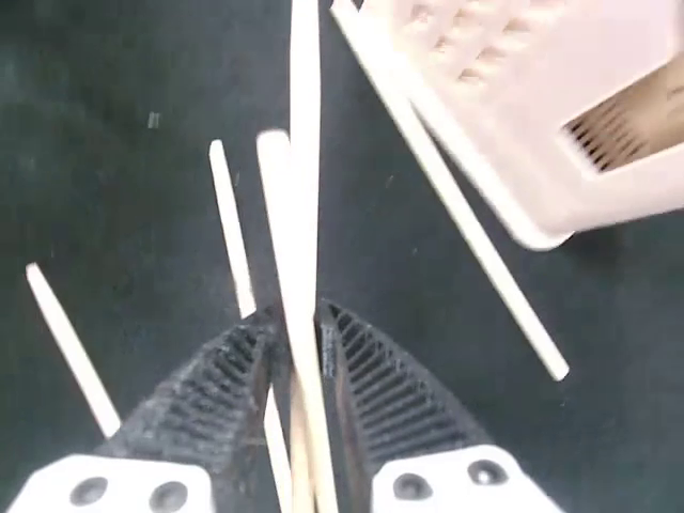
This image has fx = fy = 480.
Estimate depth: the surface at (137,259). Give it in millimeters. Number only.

190

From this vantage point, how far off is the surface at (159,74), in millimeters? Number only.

203

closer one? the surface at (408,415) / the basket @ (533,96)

surface at (408,415)

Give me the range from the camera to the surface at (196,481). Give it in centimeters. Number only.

7.2

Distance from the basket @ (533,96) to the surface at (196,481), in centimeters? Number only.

15.7

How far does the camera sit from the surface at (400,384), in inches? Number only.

3.9

